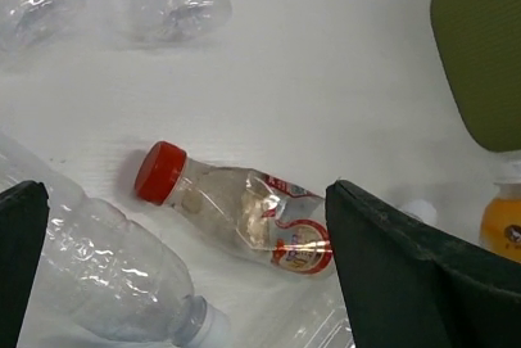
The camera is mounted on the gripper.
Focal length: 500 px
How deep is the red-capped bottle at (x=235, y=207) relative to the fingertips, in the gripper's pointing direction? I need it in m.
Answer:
Close to 0.09 meters.
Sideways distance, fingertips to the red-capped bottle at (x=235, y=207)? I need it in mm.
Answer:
It comes to 25 millimeters right.
